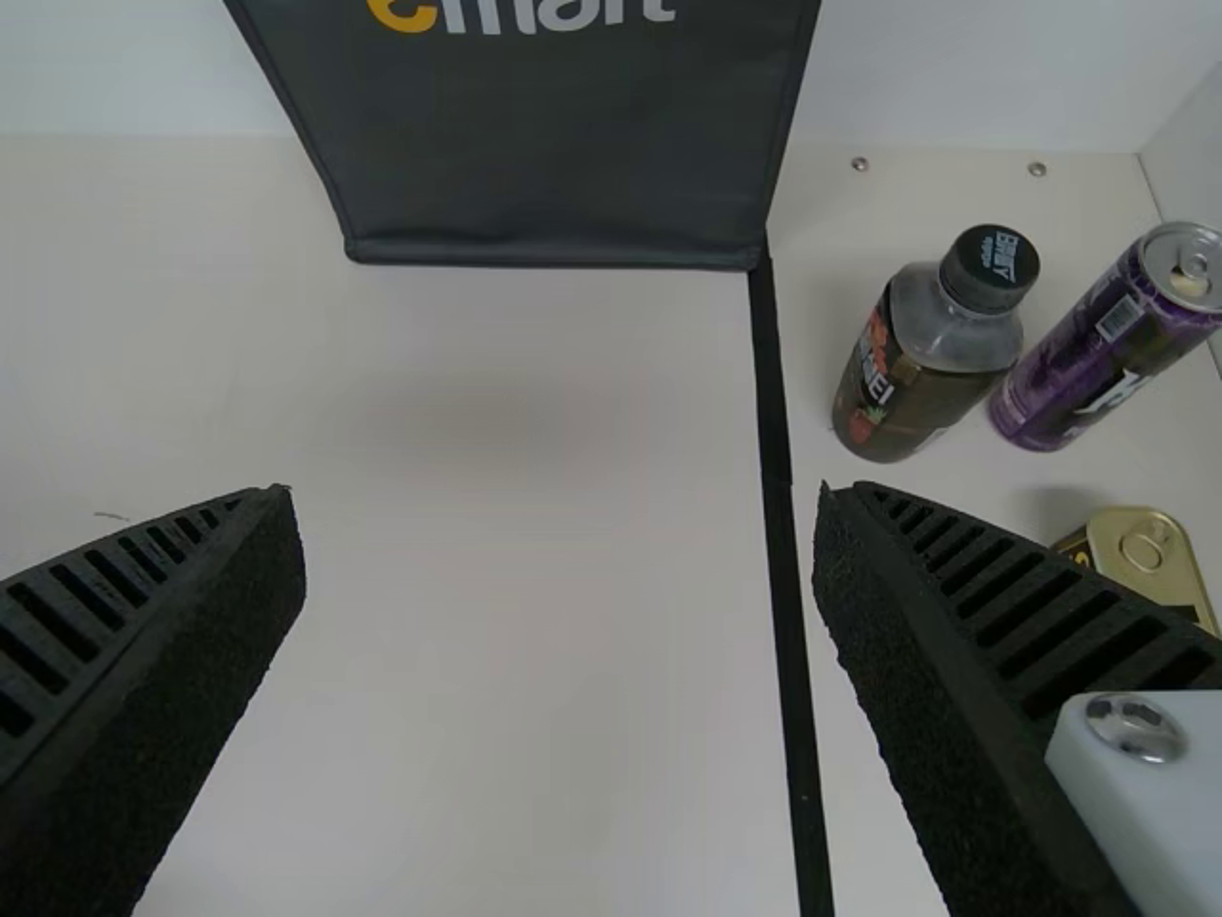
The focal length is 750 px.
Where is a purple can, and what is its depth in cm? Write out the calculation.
Location: (1108, 344)
Endpoints: (1081, 296), (1147, 381)
Apparent size = √((1147 - 1081)² + (381 - 296)²) = 108 px
True size ≈ 5.7 cm
Distance from the camera = focal length · true size / apparent size = 750 · 5.7 / 108 = 39.6 cm
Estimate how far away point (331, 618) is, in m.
0.43
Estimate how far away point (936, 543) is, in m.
0.09
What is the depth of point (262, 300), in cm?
53.0
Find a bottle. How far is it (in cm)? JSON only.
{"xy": [925, 344], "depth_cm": 37.3}
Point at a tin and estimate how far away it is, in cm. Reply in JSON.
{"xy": [1142, 551], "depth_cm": 41.2}
